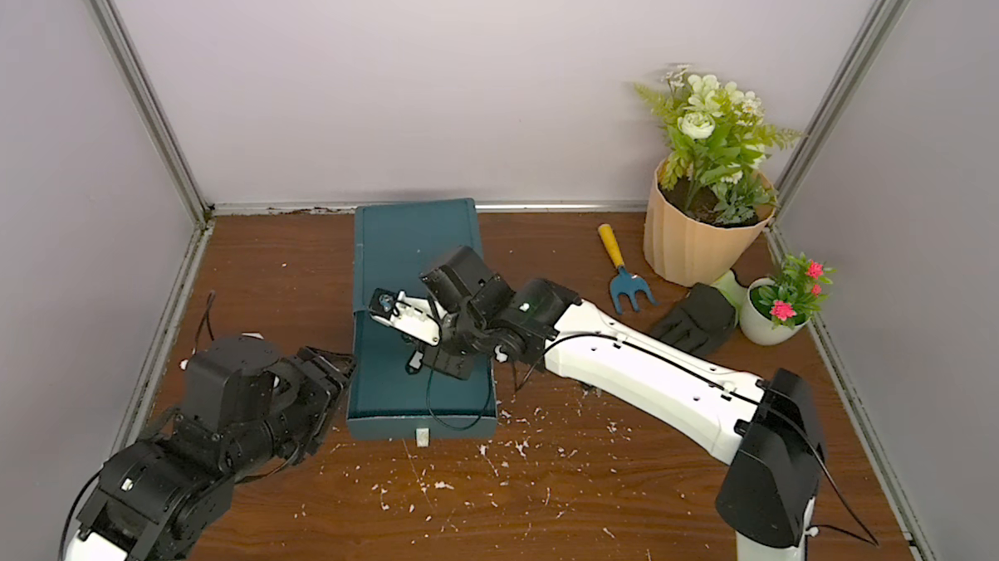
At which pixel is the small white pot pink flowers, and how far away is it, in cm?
(774, 309), 93.0 cm
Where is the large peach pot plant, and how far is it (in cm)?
(712, 192), 103.1 cm
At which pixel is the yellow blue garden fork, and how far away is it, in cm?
(623, 283), 110.6 cm
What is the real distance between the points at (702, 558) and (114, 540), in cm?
73.2
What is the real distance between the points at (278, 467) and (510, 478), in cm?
42.8
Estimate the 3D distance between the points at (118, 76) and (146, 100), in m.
0.057
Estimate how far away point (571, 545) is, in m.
0.826
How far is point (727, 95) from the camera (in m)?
0.934
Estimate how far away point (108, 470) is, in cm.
45.8
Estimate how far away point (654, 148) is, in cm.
115.2
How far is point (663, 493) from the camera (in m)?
0.873
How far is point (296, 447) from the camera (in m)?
0.564
